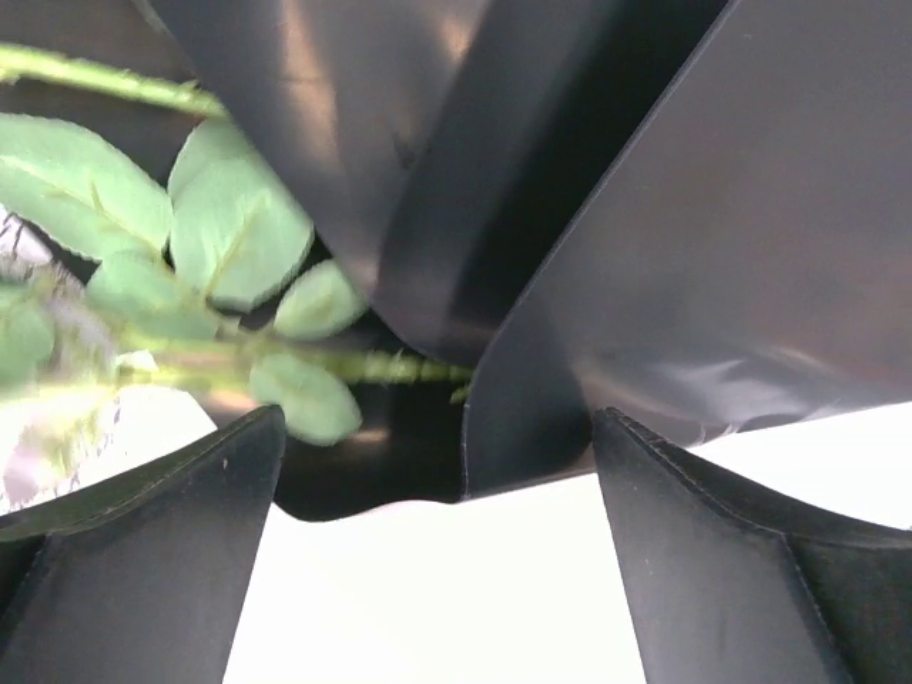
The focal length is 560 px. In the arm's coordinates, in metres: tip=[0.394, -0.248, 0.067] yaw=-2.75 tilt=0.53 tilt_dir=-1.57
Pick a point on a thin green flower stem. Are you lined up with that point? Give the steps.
Thin green flower stem: at (49, 67)
Going straight down, the gripper lands at: (421, 381)
Error right in the picture ≈ -0.080 m
Error up in the picture ≈ 0.085 m
Picture right, in the arm's axes = (cos(yaw), sin(yaw)) = (cos(-2.75), sin(-2.75)) = (-0.924, -0.382)
Picture up, in the arm's axes = (-sin(yaw), cos(yaw)) = (0.382, -0.924)
Move = error right × picture right + error up × picture up = -0.080 × (-0.924, -0.382) + 0.085 × (0.382, -0.924) = (0.106, -0.048) m
Goal = tip + move = (0.394, -0.248) + (0.106, -0.048) = (0.500, -0.296) m
Distance to move = √(0.106² + (-0.048)²) = 0.116 m
Lined up (within 0.02 m)? 0.116 ≥ 0.02, so no
